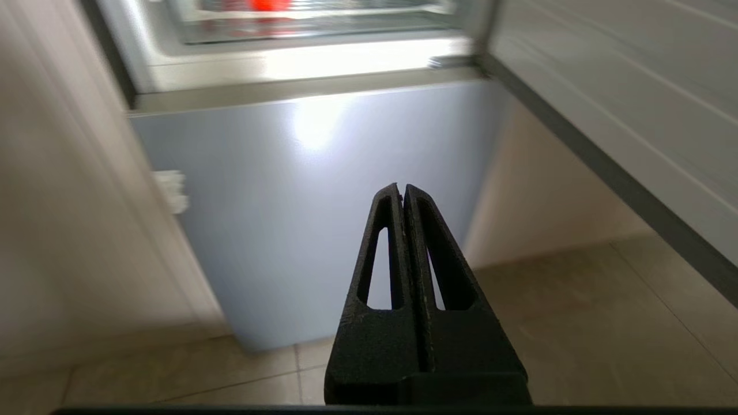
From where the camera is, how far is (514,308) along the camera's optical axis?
1.16 m

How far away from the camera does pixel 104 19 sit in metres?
0.52

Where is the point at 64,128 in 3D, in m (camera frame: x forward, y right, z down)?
(0.586, -0.481, -0.121)

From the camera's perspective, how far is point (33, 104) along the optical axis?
55.2cm

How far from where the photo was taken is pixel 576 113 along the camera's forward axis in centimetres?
44.8

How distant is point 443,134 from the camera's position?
2.194 feet

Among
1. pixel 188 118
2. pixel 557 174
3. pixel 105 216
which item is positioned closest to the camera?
pixel 188 118

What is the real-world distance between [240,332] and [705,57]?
3.233ft

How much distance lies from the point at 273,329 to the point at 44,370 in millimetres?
625

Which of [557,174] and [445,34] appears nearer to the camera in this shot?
[445,34]

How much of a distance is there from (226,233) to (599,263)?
3.970 ft

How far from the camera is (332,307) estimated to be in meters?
0.95

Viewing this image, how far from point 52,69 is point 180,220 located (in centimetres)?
27.8

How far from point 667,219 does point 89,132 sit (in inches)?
30.93

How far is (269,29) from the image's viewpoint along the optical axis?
58.5 centimetres

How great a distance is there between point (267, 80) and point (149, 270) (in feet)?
1.75

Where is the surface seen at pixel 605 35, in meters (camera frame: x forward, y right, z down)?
(0.390, 0.245, -0.178)

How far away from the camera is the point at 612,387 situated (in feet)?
3.28

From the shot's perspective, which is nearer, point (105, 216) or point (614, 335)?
point (105, 216)

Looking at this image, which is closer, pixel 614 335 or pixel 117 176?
pixel 117 176

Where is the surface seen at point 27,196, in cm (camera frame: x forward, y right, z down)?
(64.9, -59.6, -1.5)

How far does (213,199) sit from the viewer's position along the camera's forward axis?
642 millimetres

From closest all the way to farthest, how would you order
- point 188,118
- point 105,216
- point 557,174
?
point 188,118 < point 105,216 < point 557,174
